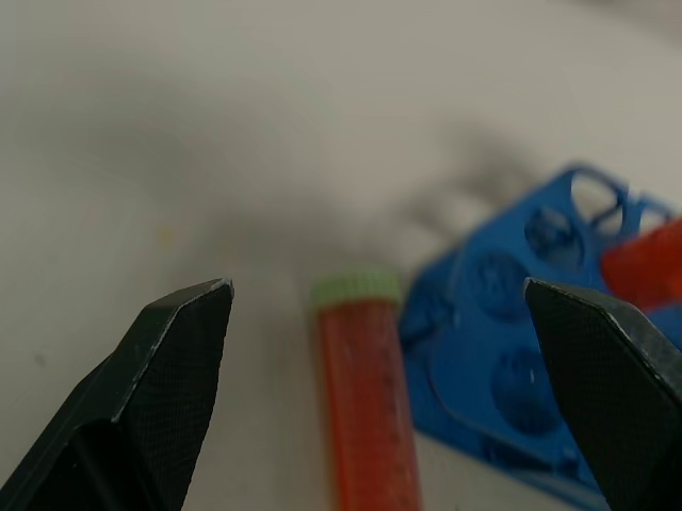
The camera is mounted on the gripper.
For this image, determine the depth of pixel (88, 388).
2.4 inches
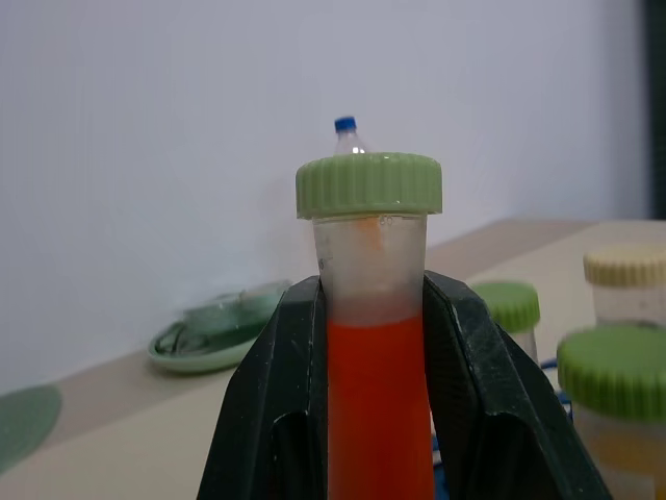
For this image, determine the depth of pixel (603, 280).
7.3 inches
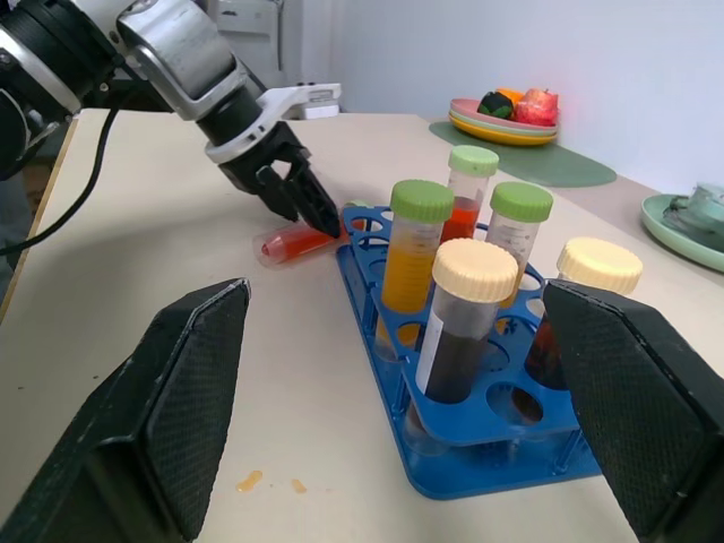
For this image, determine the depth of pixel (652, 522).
2.6 inches
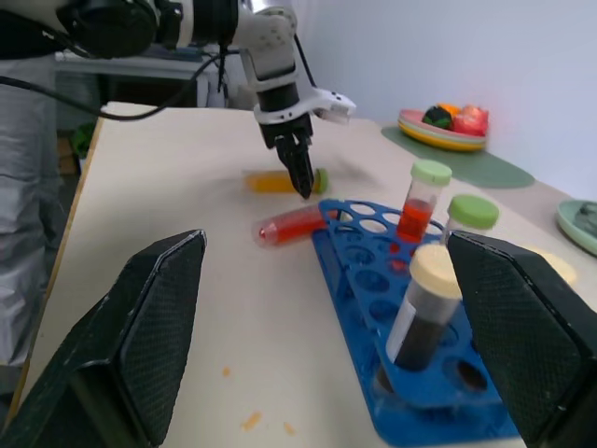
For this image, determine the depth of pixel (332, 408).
9.3 inches
